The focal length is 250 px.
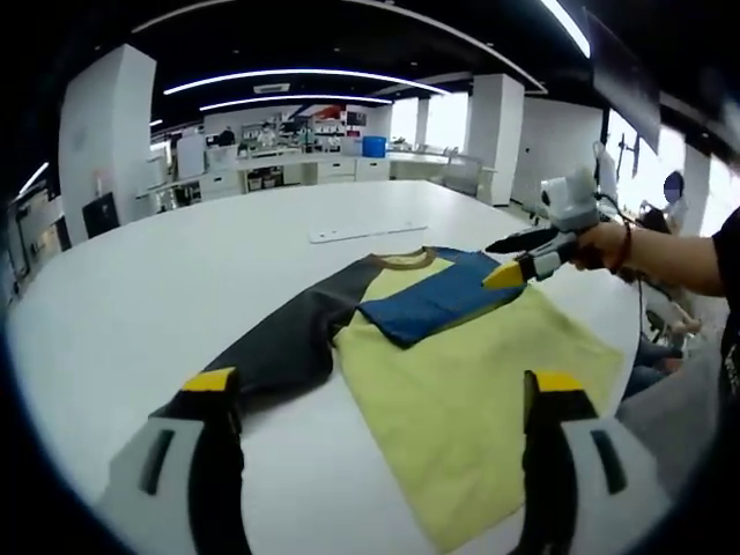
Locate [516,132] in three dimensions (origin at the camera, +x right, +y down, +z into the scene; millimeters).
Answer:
(2527, -2608, 3454)

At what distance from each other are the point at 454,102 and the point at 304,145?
12.091ft

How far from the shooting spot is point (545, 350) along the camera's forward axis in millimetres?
265

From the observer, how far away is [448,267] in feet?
1.419

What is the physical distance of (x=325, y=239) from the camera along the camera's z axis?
20.39 inches

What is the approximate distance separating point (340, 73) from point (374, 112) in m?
2.175

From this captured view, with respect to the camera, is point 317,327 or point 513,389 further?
point 317,327

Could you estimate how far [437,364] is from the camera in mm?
252

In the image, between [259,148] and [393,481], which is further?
[259,148]

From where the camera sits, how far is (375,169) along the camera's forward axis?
8.126ft

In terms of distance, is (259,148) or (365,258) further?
(259,148)

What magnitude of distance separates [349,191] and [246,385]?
858 mm

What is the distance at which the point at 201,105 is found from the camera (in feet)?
11.859

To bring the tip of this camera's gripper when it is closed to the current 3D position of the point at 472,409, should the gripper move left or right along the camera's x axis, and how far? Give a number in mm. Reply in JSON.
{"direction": "right", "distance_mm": 93}

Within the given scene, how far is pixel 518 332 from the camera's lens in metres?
0.297

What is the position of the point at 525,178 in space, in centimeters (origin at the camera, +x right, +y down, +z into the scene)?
(296.2, -192.2, 406.2)

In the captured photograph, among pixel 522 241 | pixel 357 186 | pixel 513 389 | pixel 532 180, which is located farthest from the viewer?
pixel 532 180

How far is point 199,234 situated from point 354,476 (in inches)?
26.95

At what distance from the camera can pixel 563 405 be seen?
60mm

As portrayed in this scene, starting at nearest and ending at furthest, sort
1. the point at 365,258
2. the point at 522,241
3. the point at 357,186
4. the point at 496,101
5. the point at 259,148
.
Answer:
the point at 522,241 → the point at 365,258 → the point at 357,186 → the point at 496,101 → the point at 259,148

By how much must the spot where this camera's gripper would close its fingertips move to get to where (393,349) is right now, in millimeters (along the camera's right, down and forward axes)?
(18, 37, 144)

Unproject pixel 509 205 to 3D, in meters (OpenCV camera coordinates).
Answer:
(2.581, -1.354, 4.253)

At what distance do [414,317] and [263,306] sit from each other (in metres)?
0.213

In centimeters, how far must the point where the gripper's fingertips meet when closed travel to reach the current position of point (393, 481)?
11.9

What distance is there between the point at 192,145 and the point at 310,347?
2.449m

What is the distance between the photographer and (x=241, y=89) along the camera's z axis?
12.582 feet

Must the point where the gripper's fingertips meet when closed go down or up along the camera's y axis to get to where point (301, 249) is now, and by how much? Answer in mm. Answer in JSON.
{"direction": "up", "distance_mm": 100}
